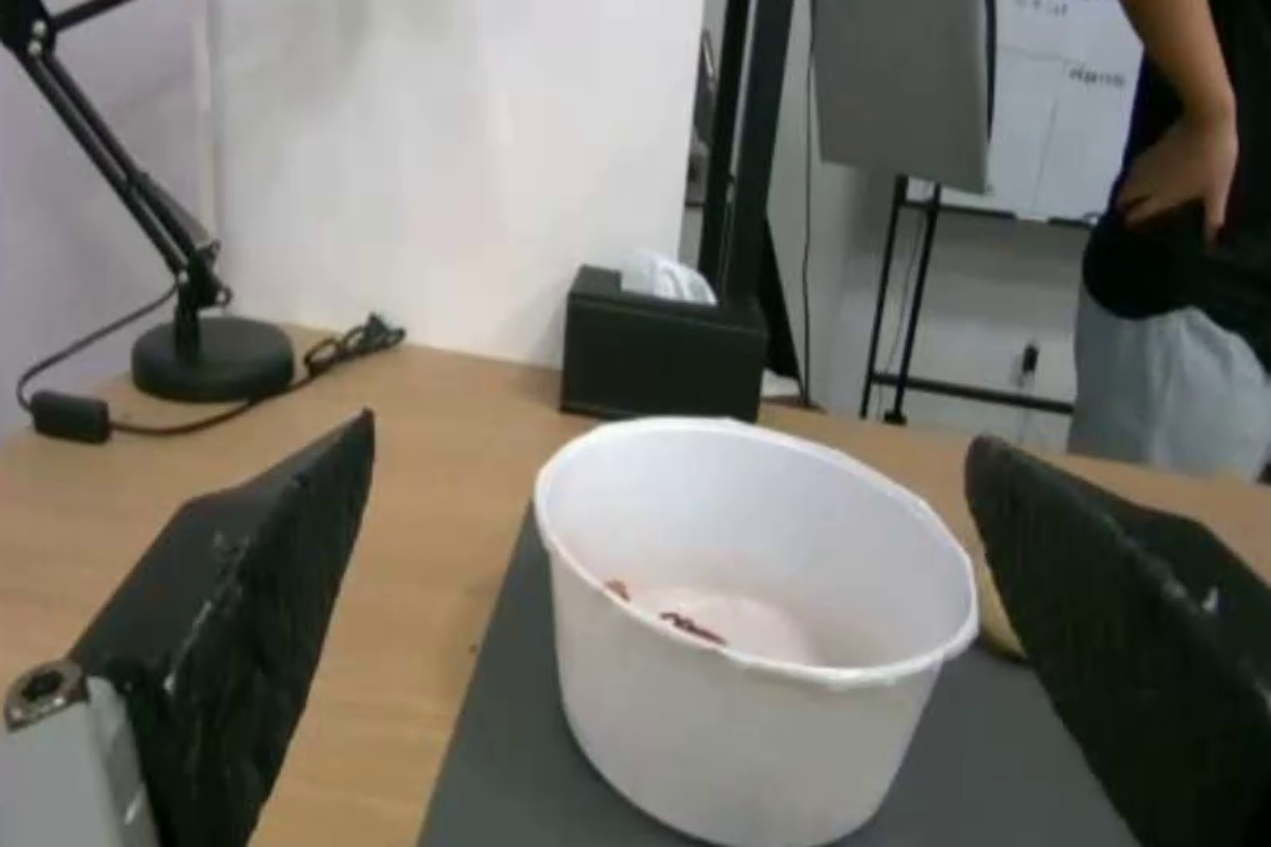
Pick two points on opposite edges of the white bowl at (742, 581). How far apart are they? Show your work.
Actual size ≈ 21.2 cm
Endpoints: (623, 792), (819, 446)
Apparent size = sqrt((819 - 623)^2 + (792 - 446)^2) = 398 px
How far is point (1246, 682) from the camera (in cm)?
7.8
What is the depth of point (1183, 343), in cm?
100.4
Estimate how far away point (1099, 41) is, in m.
2.470
